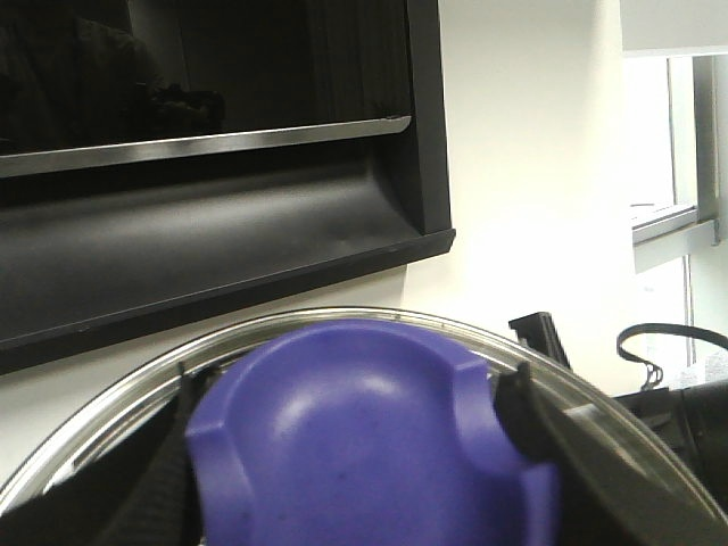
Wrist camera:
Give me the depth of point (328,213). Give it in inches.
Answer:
Depth: 18.6 inches.
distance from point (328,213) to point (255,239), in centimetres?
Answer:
That's roughly 7.0 centimetres.
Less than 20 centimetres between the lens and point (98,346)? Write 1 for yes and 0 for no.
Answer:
0
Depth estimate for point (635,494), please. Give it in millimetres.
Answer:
Looks like 76 millimetres.
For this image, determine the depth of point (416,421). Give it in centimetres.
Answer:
Roughly 11.1 centimetres from the viewpoint.
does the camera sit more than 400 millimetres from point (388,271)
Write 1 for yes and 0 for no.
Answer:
1
